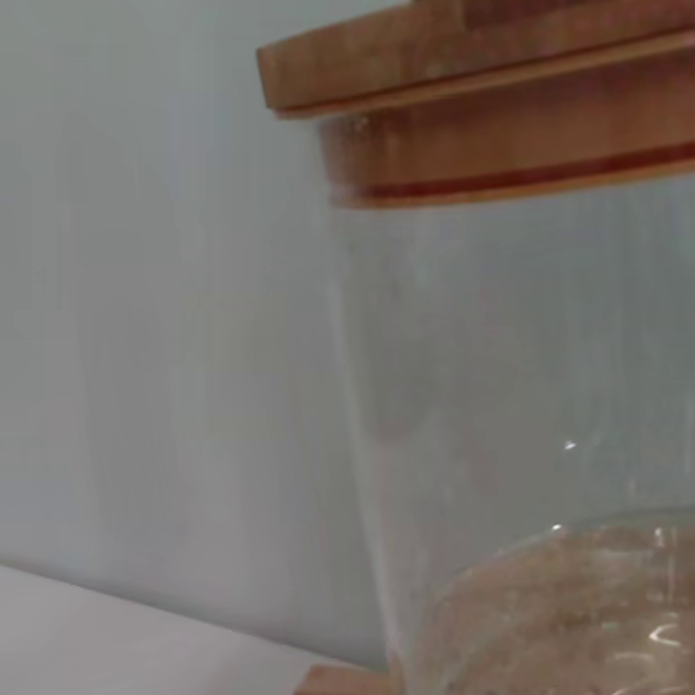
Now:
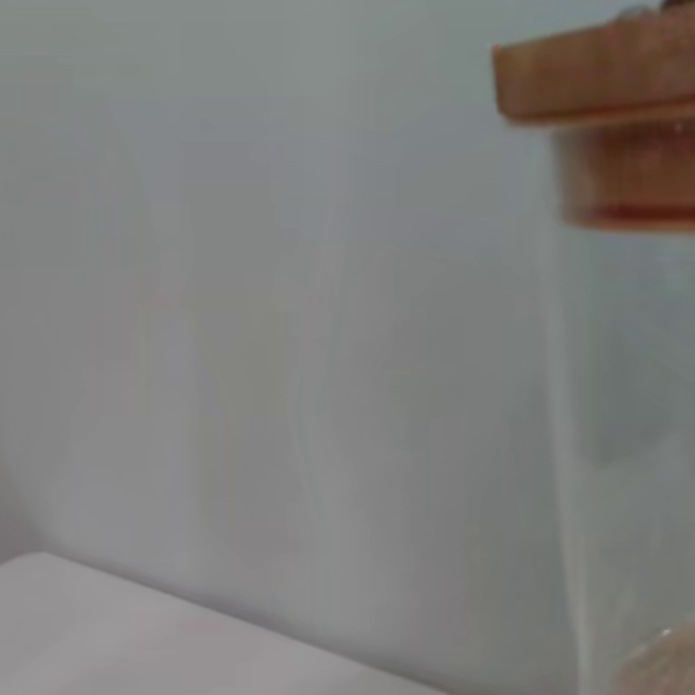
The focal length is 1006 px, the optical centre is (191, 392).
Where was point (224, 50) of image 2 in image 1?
[85, 50]
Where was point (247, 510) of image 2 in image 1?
[138, 497]
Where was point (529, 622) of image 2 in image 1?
[399, 584]
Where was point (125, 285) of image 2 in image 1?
[8, 283]
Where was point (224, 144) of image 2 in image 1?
[92, 141]
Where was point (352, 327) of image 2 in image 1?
[223, 314]
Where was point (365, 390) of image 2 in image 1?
[239, 374]
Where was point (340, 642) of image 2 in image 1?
[232, 618]
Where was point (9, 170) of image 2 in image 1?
out of view
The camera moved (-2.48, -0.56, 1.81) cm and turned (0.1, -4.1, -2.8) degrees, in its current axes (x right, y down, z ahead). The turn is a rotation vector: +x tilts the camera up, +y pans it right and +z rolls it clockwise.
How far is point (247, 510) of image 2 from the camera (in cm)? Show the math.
Match in image 1: (138, 497)
Lens distortion: small
Without the rotation = (138, 497) rotated by (-0.1, 4.1, 2.8) degrees = (205, 498)
Shift in x = 205 - 247 = -42 px
Pixels from centre = 205 - 191 = 14 px
Depth = (focal length * move right - pixels from centre * move ahead) / shift = (1006 * (-2.48) - 14 * 1.81) / (-42) = (-2494.88 - 25.34) / (-42) = -2520.22 / (-42) = 60.0 cm
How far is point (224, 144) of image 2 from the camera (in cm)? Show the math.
Match in image 1: (92, 141)
Lens distortion: small
Without the rotation = (92, 141) rotated by (-0.1, 4.1, 2.8) degrees = (177, 141)
Shift in x = 177 - 224 = -47 px
Pixels from centre = 177 - 191 = -14 px
Depth = (focal length * move right - pixels from centre * move ahead) / shift = (1006 * (-2.48) - (-14) * 1.81) / (-47) = (-2494.88 - (-25.34)) / (-47) = -2469.54 / (-47) = 52.5 cm
